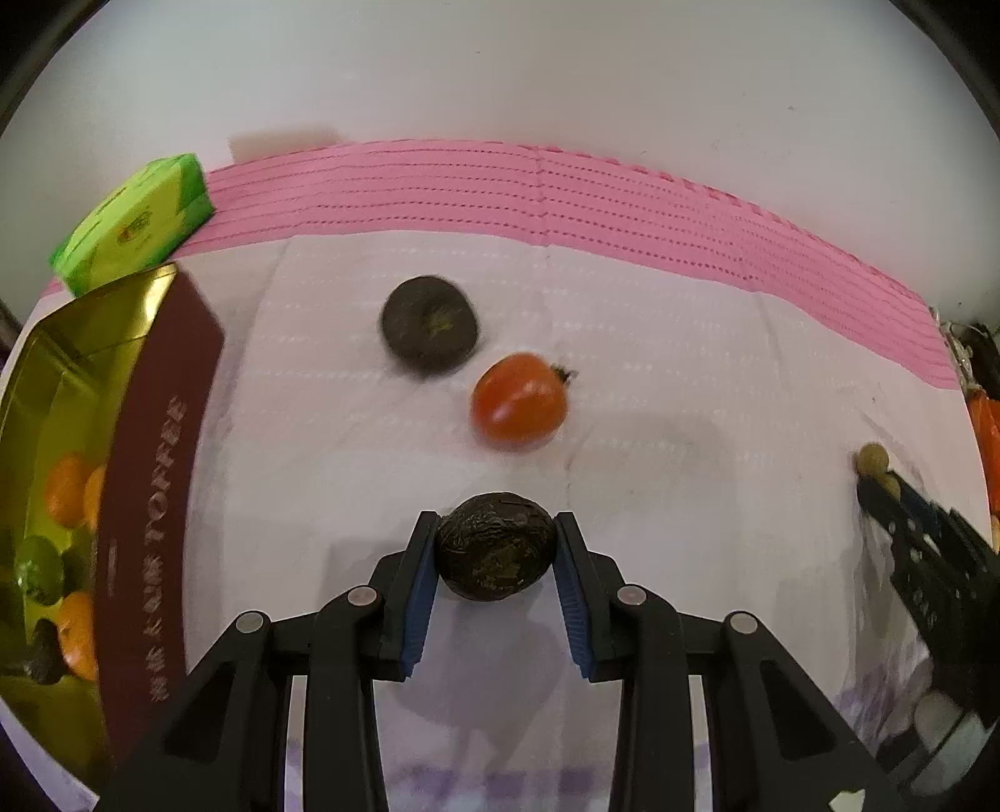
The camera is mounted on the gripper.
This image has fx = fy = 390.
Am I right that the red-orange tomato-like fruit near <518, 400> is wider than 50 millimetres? No.
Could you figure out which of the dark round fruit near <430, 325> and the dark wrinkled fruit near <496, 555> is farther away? The dark round fruit.
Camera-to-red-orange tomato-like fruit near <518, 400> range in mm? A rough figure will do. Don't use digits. One hundred thirty millimetres.
